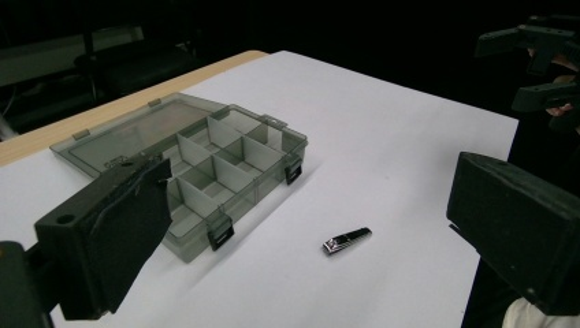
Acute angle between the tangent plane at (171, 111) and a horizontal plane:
1 degree
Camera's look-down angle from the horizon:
40 degrees
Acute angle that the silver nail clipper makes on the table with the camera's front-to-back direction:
59 degrees
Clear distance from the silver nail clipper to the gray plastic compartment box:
78 mm
